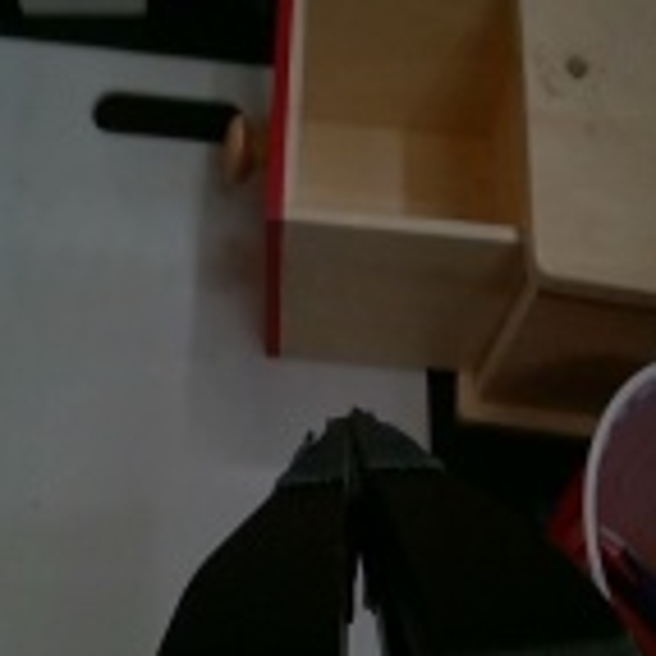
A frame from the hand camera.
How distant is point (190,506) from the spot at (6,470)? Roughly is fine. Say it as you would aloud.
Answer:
eight centimetres
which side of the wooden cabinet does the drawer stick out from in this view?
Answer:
The drawer sticks out from the left side of the cabinet.
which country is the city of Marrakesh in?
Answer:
Marrakesh is in Morocco.
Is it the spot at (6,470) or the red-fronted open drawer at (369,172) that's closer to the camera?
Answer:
the spot at (6,470)
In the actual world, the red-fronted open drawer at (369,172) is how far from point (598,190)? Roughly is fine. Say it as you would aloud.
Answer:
fifteen centimetres
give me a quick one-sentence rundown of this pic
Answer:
A dark gripper points toward a pulled-out wooden drawer with a red front, over a pale surface, with a white-rimmed round container at the right edge.
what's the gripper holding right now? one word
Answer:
Nothing
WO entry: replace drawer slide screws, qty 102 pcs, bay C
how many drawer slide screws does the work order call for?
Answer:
The work order calls for 102 pcs.
